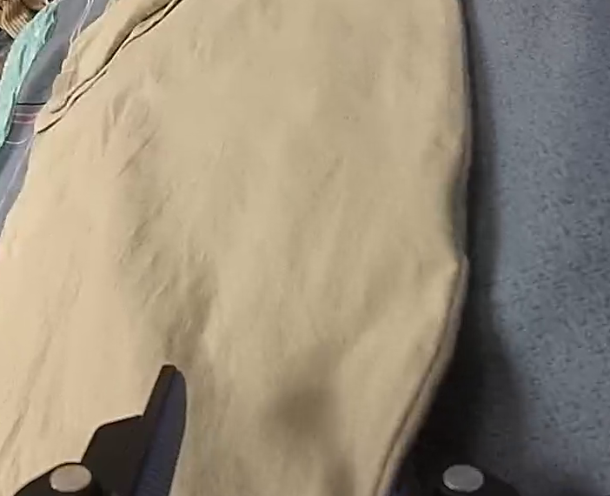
[INFO] pixel (425, 59) compared to pixel (458, 251), nearer: pixel (458, 251)
[INFO] point-to-point distance pixel (425, 59)–pixel (229, 258): 3.4 inches
[INFO] camera range to pixel (229, 258): 6.7 inches
[INFO] estimated depth of pixel (325, 407): 4.8 inches
[INFO] depth excess of pixel (48, 71) over pixel (515, 89): 26.6 inches
[INFO] est. distance pixel (458, 251) to pixel (8, 338): 12.3 inches
[INFO] lens-to-pixel (8, 338) distance: 12.4 inches
